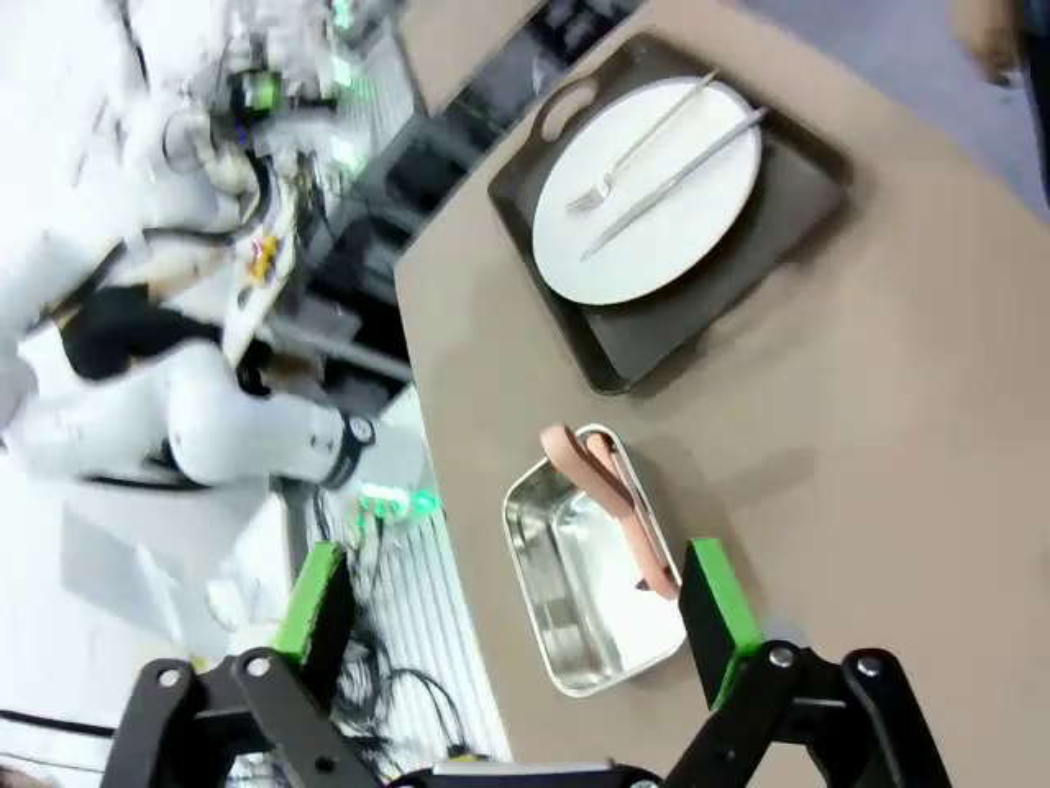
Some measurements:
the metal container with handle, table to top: 94 mm
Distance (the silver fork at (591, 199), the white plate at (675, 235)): 135 mm
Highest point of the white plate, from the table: 23 mm
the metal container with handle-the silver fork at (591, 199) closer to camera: the metal container with handle
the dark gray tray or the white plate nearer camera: the dark gray tray
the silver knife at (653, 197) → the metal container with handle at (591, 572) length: 341 mm
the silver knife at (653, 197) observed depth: 526 mm
